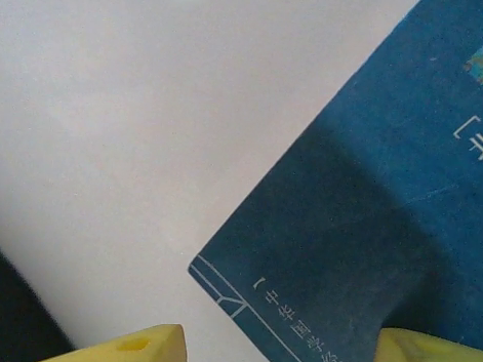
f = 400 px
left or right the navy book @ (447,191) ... right
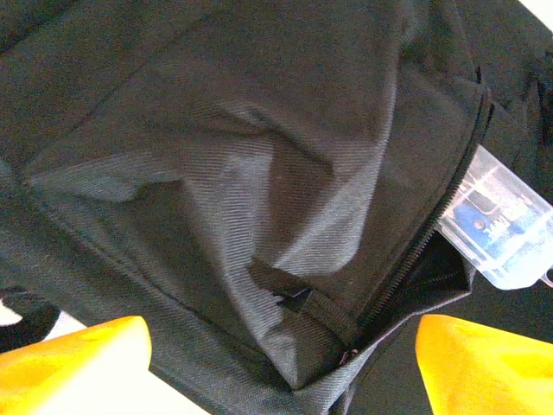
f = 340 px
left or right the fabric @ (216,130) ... left
